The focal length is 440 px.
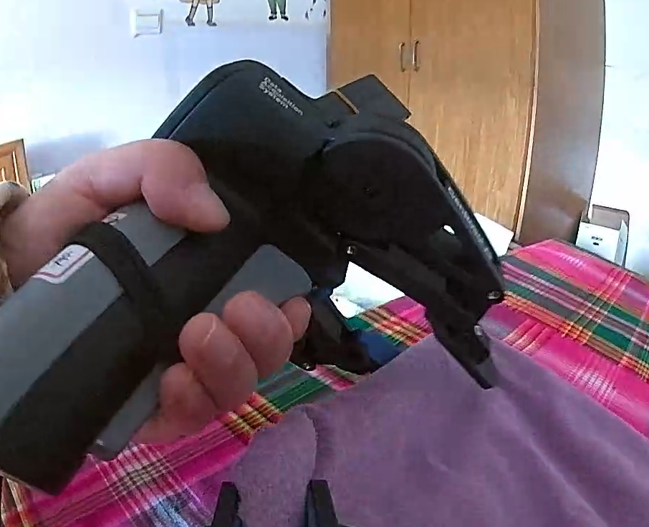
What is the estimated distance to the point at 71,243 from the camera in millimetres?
95

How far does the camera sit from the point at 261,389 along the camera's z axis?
0.834 feet

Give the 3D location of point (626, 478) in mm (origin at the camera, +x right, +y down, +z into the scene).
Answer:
(153, 90, 159)

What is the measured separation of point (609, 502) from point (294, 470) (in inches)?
6.02

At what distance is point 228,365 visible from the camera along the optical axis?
0.341 feet

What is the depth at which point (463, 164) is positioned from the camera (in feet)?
3.918

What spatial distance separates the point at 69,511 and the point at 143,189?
0.156m

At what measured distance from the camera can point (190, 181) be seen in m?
0.115

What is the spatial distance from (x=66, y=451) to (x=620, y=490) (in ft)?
0.730

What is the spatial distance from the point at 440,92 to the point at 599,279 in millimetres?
869

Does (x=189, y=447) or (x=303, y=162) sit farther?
(x=189, y=447)

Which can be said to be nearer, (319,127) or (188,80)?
(319,127)

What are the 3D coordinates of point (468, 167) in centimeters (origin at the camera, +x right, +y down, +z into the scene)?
(40.2, -28.8, 118.5)

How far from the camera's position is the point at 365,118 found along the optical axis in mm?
137

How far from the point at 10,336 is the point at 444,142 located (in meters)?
1.286

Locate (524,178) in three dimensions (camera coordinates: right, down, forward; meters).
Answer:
(0.521, -0.248, 1.064)

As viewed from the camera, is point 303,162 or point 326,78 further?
point 326,78

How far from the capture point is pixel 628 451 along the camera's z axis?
0.585ft

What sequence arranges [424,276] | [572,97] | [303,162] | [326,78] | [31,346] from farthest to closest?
[326,78] > [572,97] > [424,276] > [303,162] > [31,346]

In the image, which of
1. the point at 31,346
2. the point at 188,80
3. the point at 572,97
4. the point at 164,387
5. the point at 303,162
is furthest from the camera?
the point at 188,80

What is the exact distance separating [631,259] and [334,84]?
121.4 cm

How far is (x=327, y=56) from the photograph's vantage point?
1.542 metres

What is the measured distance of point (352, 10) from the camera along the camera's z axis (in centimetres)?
137.6
